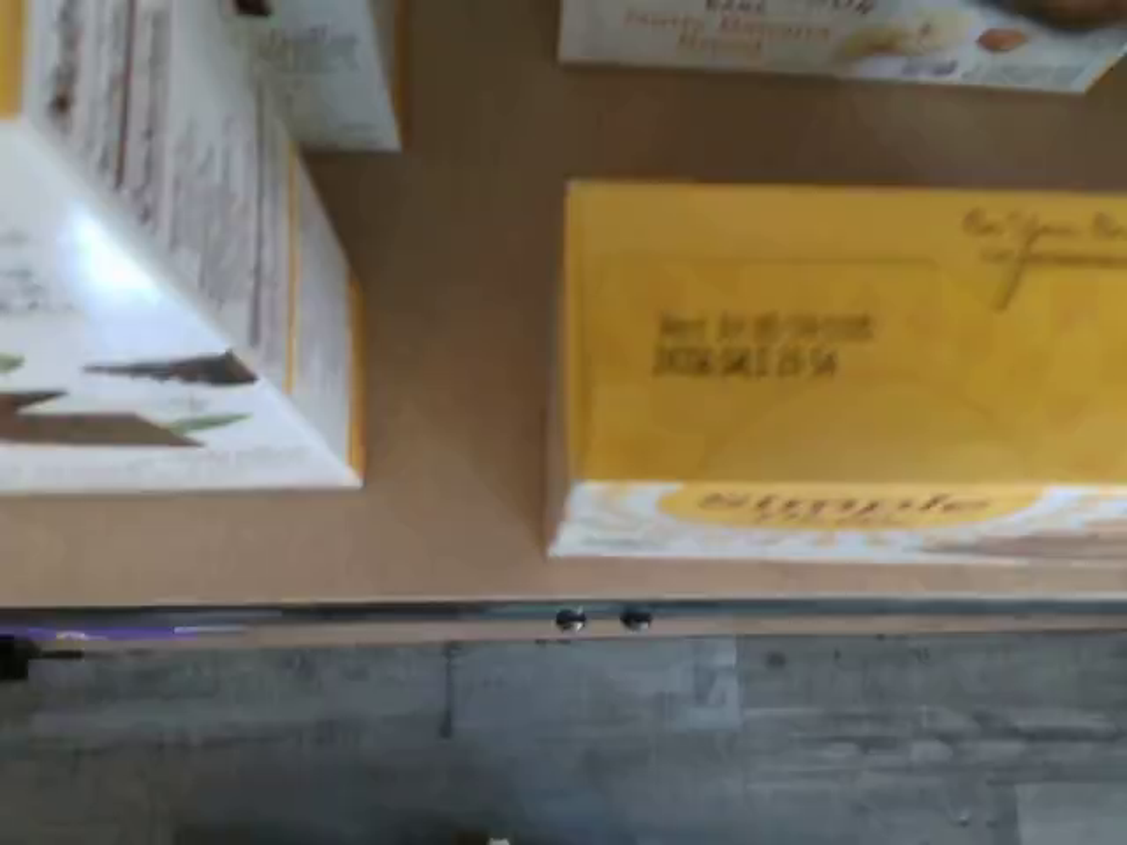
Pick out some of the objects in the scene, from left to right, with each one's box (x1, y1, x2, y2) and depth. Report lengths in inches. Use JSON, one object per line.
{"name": "white box", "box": [0, 0, 363, 493], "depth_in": 5.3}
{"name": "white box", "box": [217, 0, 403, 151], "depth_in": 10.0}
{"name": "yellow box", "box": [551, 183, 1127, 563], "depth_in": 5.9}
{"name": "white box", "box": [560, 0, 1127, 92], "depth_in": 11.5}

